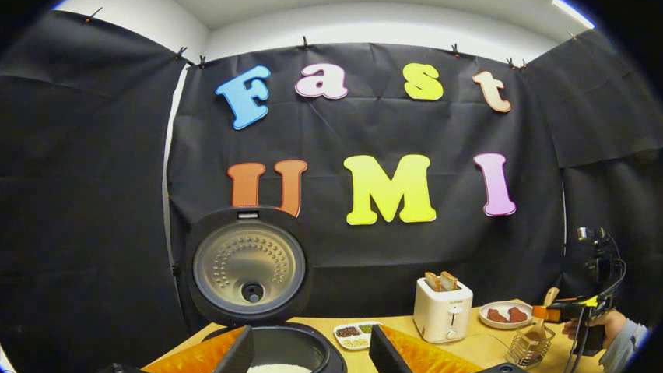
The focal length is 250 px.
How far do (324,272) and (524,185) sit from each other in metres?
0.896

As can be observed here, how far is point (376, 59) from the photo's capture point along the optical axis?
1.023m

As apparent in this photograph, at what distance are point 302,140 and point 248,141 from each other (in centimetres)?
22.1

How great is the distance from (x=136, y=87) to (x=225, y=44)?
0.611 m

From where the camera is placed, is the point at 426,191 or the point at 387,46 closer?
the point at 426,191

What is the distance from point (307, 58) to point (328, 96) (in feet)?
0.956

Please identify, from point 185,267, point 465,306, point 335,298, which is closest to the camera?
point 185,267

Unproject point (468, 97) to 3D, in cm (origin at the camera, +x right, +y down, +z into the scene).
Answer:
(60.4, -47.4, 93.0)

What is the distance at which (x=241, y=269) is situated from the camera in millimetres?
385

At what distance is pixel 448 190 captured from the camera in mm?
870

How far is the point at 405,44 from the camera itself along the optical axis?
3.430 ft

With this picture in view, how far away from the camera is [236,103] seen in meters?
0.999

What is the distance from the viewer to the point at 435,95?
3.183ft

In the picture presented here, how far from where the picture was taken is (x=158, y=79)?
83.8 cm

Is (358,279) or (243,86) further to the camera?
(243,86)

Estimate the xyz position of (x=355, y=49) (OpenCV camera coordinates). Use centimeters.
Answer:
(12.0, -76.3, 103.6)

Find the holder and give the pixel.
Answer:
(528, 344)

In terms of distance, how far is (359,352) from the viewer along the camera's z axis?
1.527ft
